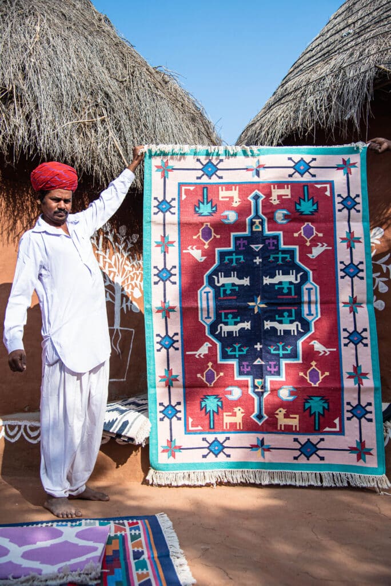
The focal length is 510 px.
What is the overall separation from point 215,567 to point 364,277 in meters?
2.03

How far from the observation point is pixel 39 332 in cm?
388

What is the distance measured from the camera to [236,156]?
3.51 m

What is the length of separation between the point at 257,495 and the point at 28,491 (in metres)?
1.45

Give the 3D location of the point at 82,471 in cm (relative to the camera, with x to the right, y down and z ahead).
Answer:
(-68, 107, 304)

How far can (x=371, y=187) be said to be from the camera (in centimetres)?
380

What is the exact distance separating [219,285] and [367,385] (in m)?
1.18

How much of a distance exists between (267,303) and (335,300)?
0.46 m

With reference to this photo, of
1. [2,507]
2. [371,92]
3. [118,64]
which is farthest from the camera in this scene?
[118,64]

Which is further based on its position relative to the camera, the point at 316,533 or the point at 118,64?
the point at 118,64

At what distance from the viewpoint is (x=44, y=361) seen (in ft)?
9.69

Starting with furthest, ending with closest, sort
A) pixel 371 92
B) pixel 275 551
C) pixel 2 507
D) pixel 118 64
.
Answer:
1. pixel 118 64
2. pixel 371 92
3. pixel 2 507
4. pixel 275 551

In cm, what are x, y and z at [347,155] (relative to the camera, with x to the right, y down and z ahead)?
(105, -94, 349)

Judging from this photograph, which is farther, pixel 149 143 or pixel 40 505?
pixel 149 143

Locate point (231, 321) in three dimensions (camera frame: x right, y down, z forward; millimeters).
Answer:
(242, 192, 3428)

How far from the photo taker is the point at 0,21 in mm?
3979

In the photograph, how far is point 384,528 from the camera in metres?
2.70

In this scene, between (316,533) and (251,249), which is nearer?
(316,533)

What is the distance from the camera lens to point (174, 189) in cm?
350

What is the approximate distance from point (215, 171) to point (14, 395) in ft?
7.24

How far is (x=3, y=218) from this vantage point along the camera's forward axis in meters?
3.84

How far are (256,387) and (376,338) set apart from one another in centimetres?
86

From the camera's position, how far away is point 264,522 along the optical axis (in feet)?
9.16
